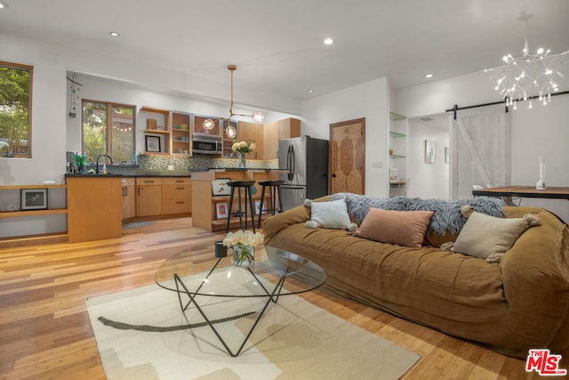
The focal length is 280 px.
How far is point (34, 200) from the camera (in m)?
3.770
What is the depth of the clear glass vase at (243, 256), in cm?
181.2
